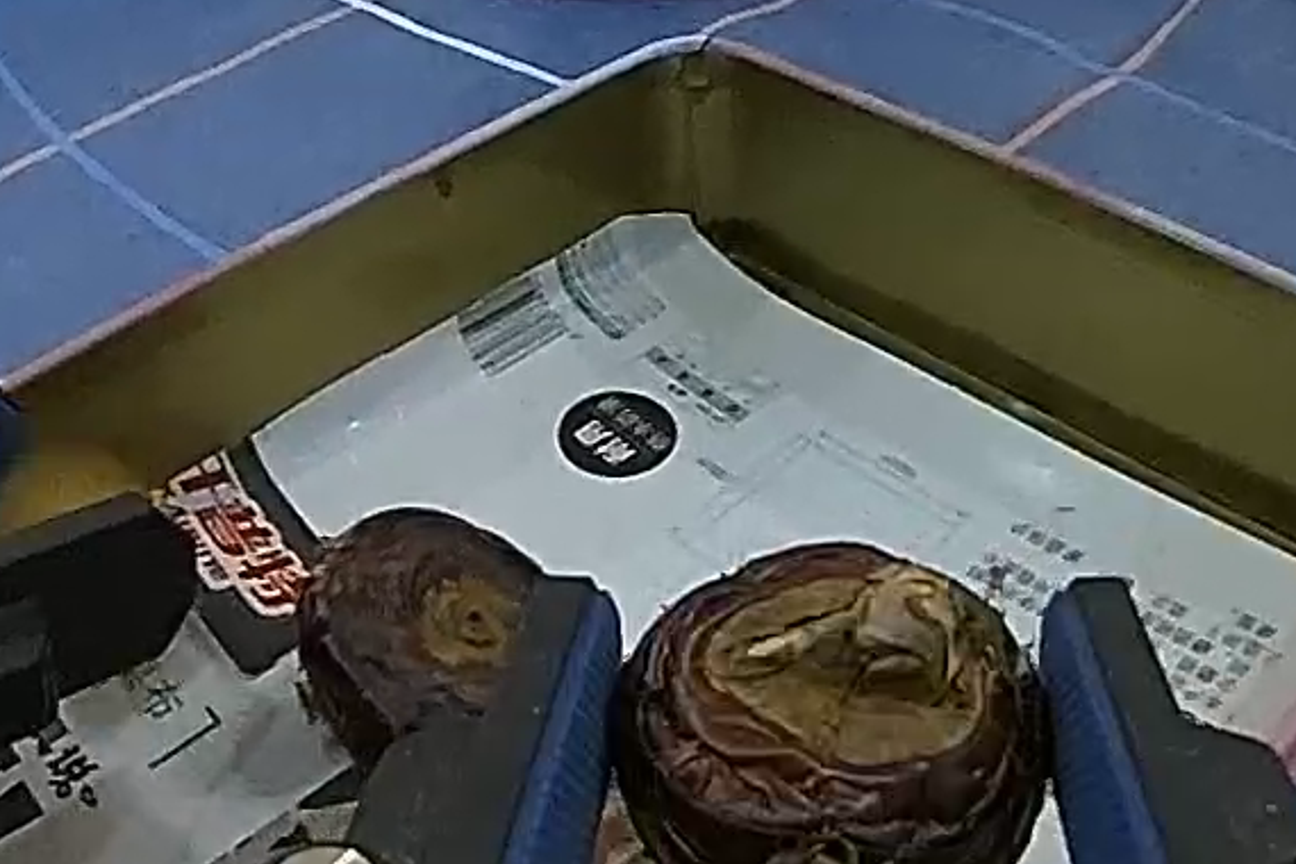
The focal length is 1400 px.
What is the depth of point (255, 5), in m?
0.35
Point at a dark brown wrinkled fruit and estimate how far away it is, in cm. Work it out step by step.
Position in the image: (833, 735)
Endpoints: (648, 848), (1025, 660)
Size in the image = sqrt((1025 - 648)^2 + (848 - 660)^2) = 421 px
True size ≈ 3.4 cm
Depth = focal length * true size / size in the image = 1400 * 3.4 / 421 = 11.3 cm
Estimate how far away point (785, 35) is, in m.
0.34
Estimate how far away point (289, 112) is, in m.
0.31
